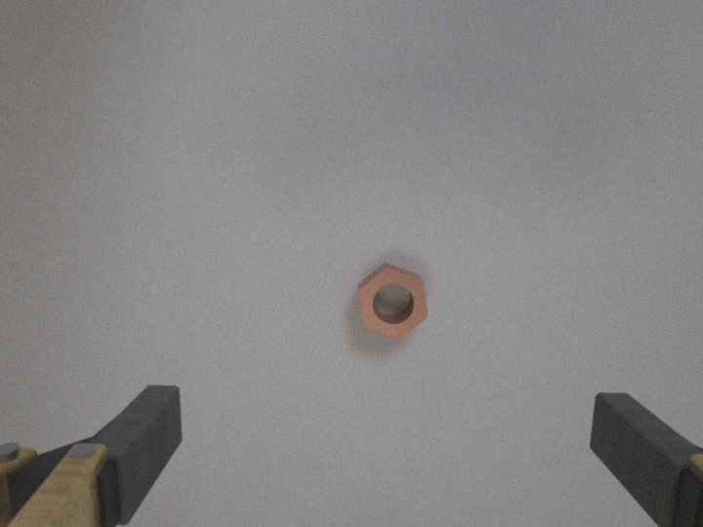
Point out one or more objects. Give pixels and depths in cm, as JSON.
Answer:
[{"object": "nut", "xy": [399, 319], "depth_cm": 23.9}]

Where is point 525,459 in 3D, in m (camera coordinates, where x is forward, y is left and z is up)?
(0.264, -0.097, -0.109)

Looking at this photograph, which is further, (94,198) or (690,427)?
(690,427)

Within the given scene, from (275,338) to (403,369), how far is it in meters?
0.07

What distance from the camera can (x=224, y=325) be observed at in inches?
9.87

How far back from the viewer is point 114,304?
0.815ft

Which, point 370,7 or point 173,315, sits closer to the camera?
point 370,7

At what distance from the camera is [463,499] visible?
267 mm

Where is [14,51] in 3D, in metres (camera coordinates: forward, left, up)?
(0.229, 0.163, 0.103)

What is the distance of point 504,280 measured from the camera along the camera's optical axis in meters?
0.25

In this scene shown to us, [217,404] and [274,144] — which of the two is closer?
[274,144]

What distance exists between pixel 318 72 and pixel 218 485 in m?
0.23

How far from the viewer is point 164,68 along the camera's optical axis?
230 mm

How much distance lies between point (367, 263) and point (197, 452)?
14.2 centimetres

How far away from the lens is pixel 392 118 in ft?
0.77

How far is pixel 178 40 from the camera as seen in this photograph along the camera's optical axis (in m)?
0.23

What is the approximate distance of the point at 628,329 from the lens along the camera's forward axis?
0.25 m

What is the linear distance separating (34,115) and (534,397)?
0.974 ft
